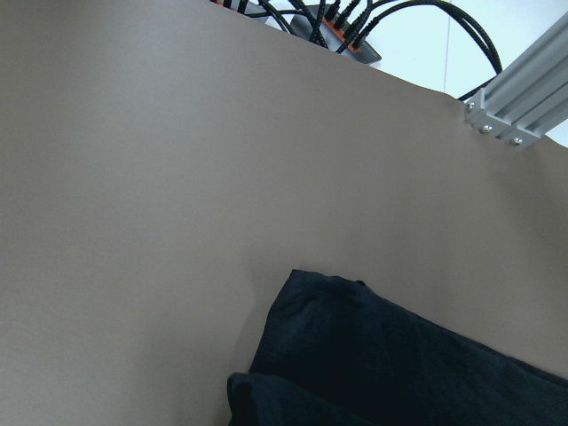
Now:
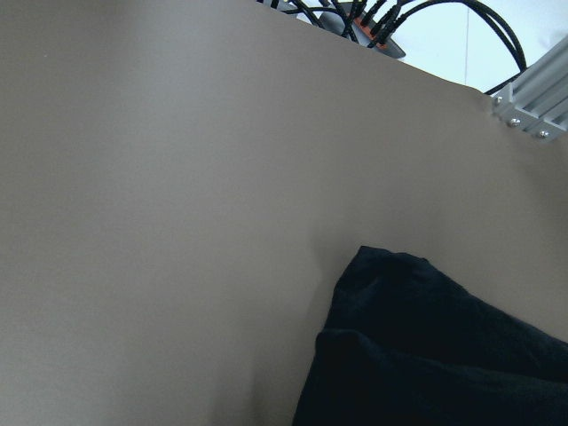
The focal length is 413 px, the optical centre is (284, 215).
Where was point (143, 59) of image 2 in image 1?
[93, 65]
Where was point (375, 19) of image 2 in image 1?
[349, 22]
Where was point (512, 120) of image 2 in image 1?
[484, 127]
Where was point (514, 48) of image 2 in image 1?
[489, 52]
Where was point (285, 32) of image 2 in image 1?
[248, 36]
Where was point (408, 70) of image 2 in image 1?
[378, 76]
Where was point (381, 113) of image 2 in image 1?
[347, 120]
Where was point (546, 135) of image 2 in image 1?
[520, 142]
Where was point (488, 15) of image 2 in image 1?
[464, 20]
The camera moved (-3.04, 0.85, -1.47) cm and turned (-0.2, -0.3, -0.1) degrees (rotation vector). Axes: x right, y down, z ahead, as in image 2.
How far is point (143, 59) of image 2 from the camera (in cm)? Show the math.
Same point in image 1: (93, 65)
Lens distortion: small
With the camera's turn undone = (93, 65) rotated by (0.2, 0.3, 0.1) degrees = (96, 63)
Disparity in x = 96 - 143 = -47 px
Pixels from centre = 96 - 284 = -188 px
Depth = (focal length · move right - pixels from centre · move ahead) / disparity = (413 · (-3.04) - (-188) · (-1.47)) / (-47) = (-1255.52 - 276.36) / (-47) = -1531.88 / (-47) = 32.6 cm
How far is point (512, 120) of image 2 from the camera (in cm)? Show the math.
Same point in image 1: (484, 127)
Lens distortion: small
With the camera's turn undone = (484, 127) rotated by (0.2, 0.3, 0.1) degrees = (487, 126)
Disparity in x = 487 - 512 = -25 px
Pixels from centre = 487 - 284 = 203 px
Depth = (focal length · move right - pixels from centre · move ahead) / disparity = (413 · (-3.04) - 203 · (-1.47)) / (-25) = (-1255.52 - (-298.41)) / (-25) = -957.11 / (-25) = 38.3 cm
